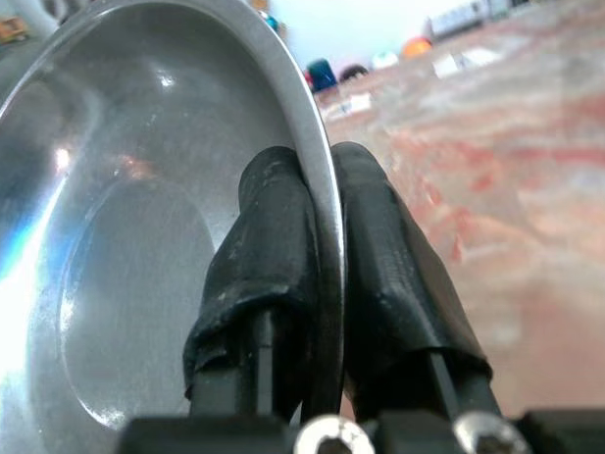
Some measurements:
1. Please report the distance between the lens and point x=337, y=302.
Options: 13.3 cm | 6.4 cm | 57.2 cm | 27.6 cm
6.4 cm
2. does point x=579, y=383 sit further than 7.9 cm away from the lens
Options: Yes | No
Yes
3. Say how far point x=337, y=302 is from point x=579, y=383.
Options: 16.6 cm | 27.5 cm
16.6 cm
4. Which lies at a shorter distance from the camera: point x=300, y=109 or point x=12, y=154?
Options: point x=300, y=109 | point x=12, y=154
point x=300, y=109
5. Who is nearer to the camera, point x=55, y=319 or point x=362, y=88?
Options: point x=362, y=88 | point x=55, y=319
point x=55, y=319
